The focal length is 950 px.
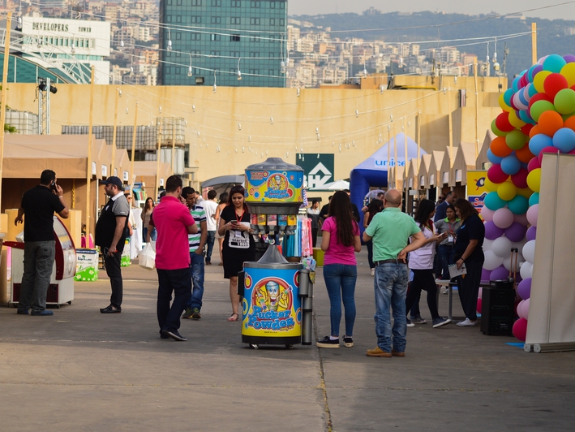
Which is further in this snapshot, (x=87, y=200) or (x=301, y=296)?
(x=87, y=200)

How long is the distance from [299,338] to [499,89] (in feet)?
232

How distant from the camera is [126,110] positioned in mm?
72350

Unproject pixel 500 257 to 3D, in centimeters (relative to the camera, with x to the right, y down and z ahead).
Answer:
(282, 54, 1255)

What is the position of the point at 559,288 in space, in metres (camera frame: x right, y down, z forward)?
(2.92, 0.78, 10.21)

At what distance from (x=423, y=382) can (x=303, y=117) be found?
217 feet

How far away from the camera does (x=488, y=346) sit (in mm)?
10743

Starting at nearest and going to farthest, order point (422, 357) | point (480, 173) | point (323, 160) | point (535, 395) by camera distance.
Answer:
point (535, 395), point (422, 357), point (480, 173), point (323, 160)

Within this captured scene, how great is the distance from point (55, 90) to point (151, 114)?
123 ft

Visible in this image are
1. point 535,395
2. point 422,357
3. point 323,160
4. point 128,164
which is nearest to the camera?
point 535,395

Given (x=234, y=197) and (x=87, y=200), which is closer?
(x=234, y=197)

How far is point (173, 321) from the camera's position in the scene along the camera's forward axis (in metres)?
10.4

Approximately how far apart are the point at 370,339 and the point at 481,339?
1379 mm

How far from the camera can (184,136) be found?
68.9 metres

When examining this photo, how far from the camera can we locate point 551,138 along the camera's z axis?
11.2 meters

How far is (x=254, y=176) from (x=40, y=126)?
82.3 ft

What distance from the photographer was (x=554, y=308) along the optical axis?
1019 centimetres

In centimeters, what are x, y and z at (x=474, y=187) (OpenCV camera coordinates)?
(365, -55, 1853)

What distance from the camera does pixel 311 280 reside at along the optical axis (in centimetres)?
1001

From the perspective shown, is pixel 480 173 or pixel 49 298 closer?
pixel 49 298

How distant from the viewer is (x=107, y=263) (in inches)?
512

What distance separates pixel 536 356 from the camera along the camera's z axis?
995cm

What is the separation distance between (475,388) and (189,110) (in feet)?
217
